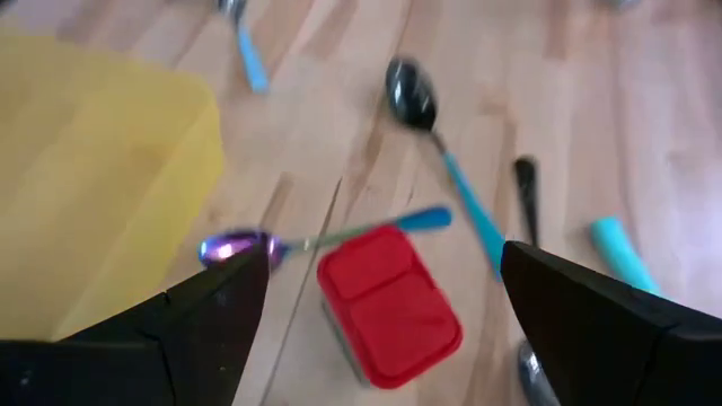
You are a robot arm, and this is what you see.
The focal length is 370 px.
(1) Starting a slow downward pan at the top of the picture, which would a viewer see before the other: the red lid @ [397, 319] or the iridescent spoon @ [223, 244]?
Solution: the iridescent spoon
(2) Which would be the incorrect pick if the instruction was 'take the one on the right in this view', the red lid @ [397, 319] or the iridescent spoon @ [223, 244]?
Solution: the iridescent spoon
(3) Which side of the red lid @ [397, 319], left or right in the camera view, faces away from the iridescent spoon @ [223, 244]?
Solution: right
(4) If the camera's near clipping plane were pushed steadily outward, which of the iridescent spoon @ [223, 244] or the red lid @ [397, 319] would get clipped first?
Solution: the red lid
